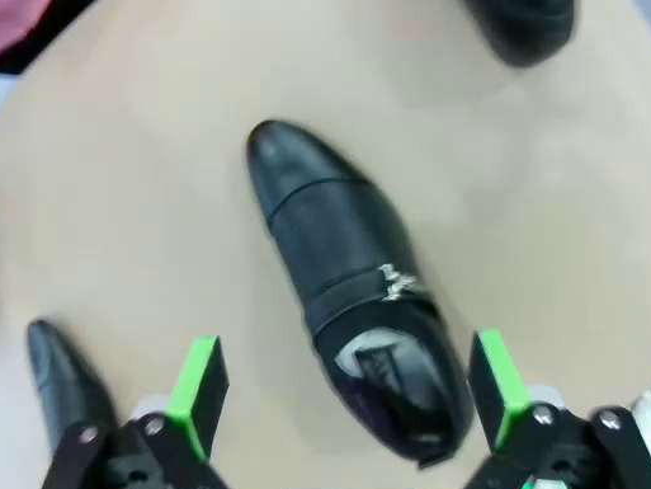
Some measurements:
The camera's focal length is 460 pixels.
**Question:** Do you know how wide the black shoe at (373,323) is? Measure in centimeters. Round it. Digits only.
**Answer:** 8

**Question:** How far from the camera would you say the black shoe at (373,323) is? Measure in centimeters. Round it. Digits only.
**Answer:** 26

